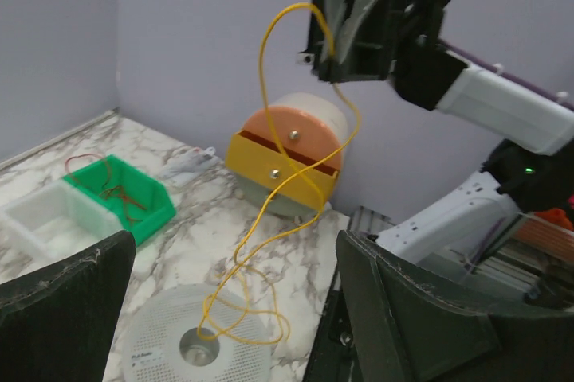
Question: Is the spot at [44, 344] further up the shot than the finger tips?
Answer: No.

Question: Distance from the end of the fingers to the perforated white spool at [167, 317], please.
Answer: Something like 15.2 in.

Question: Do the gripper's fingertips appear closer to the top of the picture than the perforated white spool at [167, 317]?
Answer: Yes.

